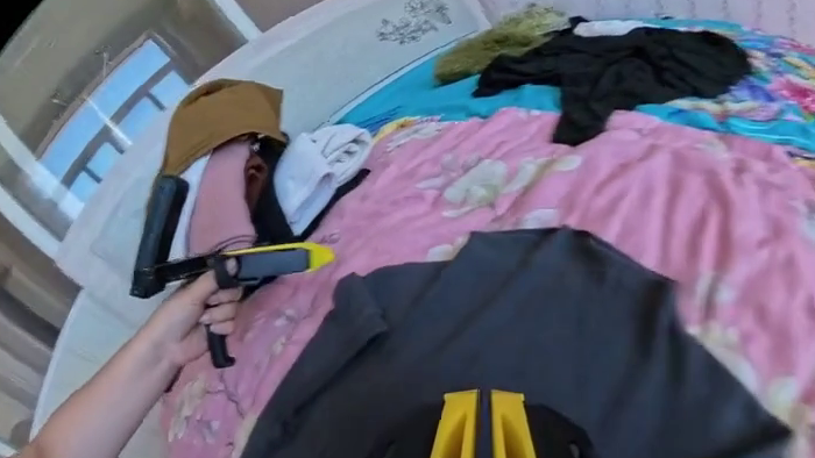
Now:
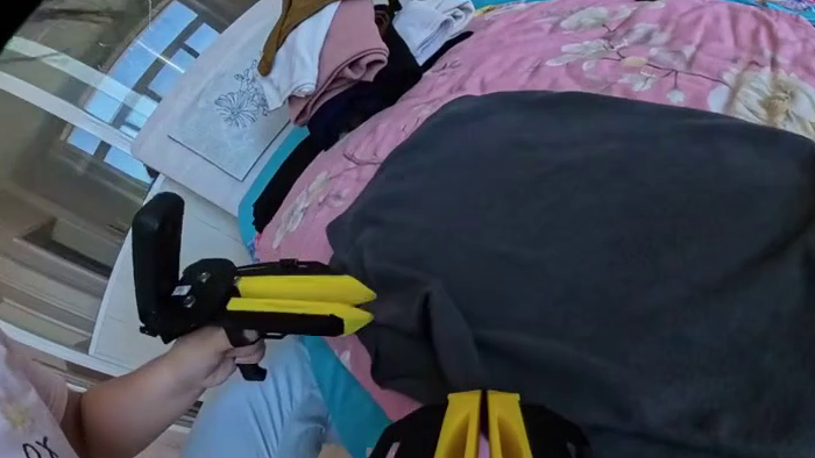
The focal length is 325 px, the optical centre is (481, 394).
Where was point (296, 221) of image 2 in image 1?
[185, 426]
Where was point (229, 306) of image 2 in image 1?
moved
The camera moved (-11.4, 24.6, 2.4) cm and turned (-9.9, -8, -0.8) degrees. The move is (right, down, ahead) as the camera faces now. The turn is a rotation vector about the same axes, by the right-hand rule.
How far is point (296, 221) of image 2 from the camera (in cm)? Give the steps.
Same point in image 1: (185, 426)
Lens distortion: too large to triangulate
Estimated depth ≈ 42.6 cm
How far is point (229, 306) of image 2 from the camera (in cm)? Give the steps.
Same point in image 1: it moved, so can't triangulate
Estimated depth ≈ 16.2 cm
